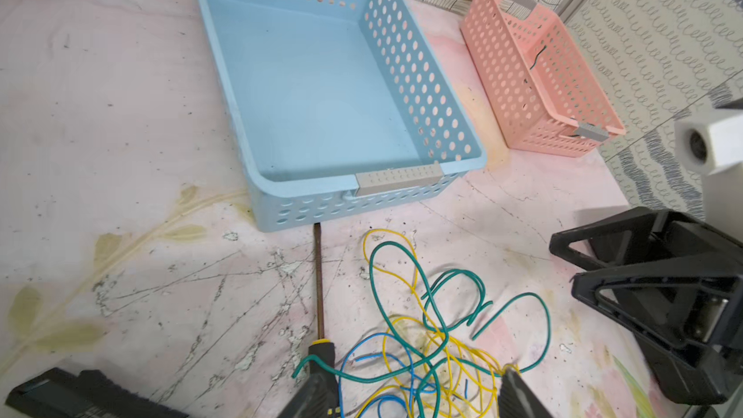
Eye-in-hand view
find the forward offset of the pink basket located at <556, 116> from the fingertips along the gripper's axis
Approximately 35.5 cm
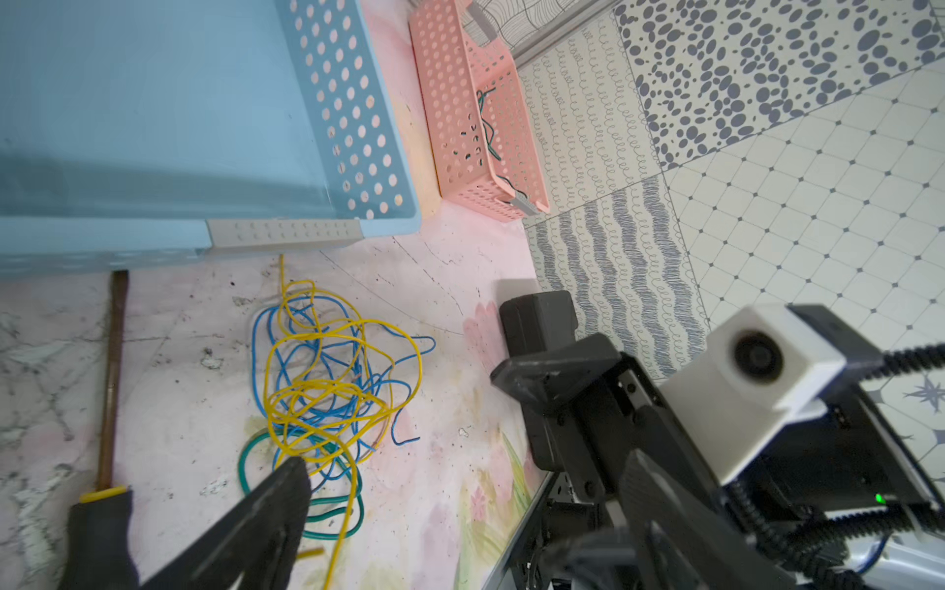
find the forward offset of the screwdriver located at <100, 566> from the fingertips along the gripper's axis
Approximately 0.7 cm
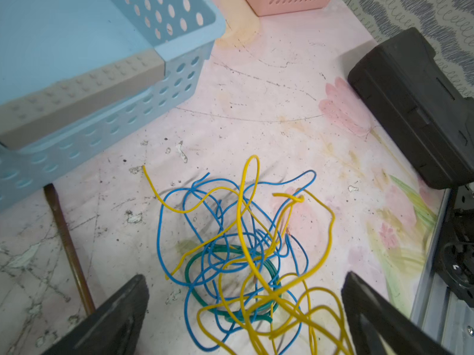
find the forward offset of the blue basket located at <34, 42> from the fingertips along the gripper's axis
Approximately 13.5 cm
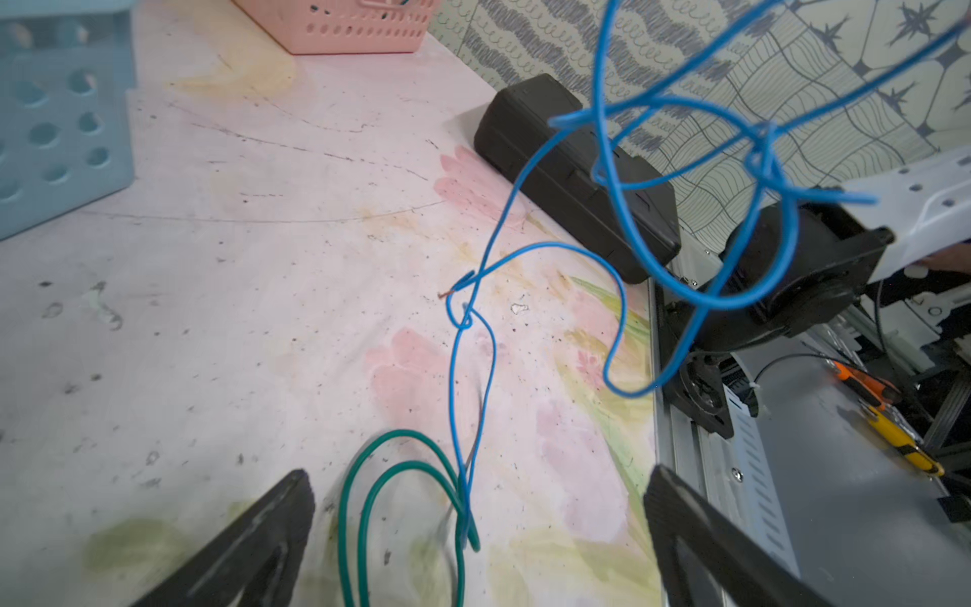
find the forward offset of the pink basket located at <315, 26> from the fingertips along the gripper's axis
Approximately 28.4 cm
